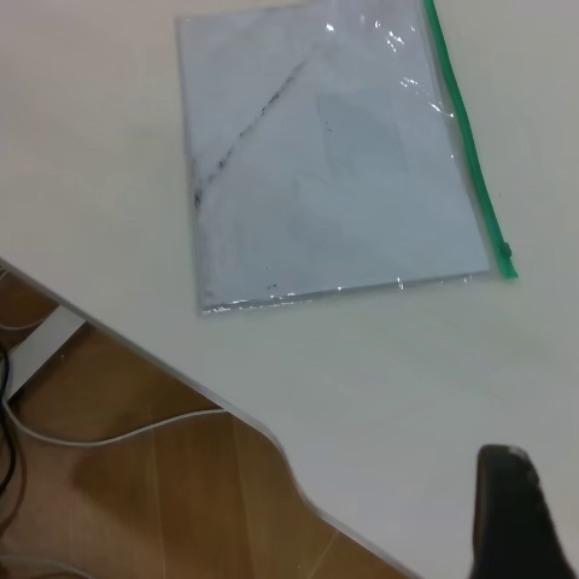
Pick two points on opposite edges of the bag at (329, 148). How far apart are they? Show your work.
True size ~ 23.6 cm
Opposite edges: (187, 166), (469, 131)
Size in the image = sqrt((469 - 187)**2 + (166 - 131)**2) = 284 px
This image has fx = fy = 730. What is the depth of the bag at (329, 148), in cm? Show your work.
Depth = focal length * true size / size in the image = 730 * 23.6 / 284 = 60.7 cm
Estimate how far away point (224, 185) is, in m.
0.584
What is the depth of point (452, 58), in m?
0.670
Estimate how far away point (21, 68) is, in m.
0.642
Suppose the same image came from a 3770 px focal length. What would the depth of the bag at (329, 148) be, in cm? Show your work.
Depth = focal length * true size / size in the image = 3770 * 23.6 / 284 = 313.3 cm
